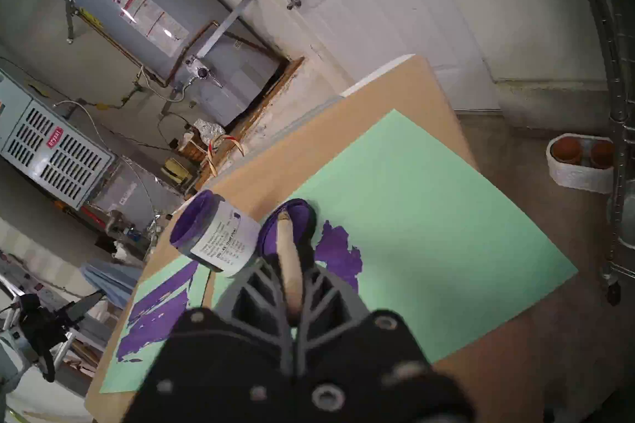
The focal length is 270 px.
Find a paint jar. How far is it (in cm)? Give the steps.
Location: (213, 233)
Endpoints: (200, 262), (238, 209)
Span in the image = √((238 - 200)² + (262 - 209)²) = 65 px
Real span ≈ 6.6 cm
Depth = focal length × real span / span in the image = 270 × 6.6 / 65 = 27.4 cm
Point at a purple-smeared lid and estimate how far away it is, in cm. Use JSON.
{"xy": [299, 208], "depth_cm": 27.0}
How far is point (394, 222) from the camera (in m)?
0.186
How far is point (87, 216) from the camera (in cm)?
161.3
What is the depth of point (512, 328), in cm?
10.0
